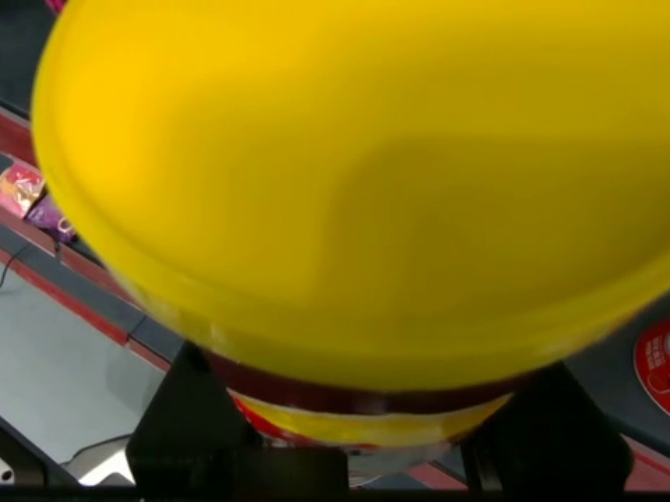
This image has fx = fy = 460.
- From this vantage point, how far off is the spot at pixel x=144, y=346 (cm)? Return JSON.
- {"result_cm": 112.1}
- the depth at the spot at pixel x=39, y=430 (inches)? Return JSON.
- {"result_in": 44.1}
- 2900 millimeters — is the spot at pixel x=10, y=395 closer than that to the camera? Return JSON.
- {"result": true}
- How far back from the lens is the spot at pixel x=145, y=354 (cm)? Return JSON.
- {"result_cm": 111.6}
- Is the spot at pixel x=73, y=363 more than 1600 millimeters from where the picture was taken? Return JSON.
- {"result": false}
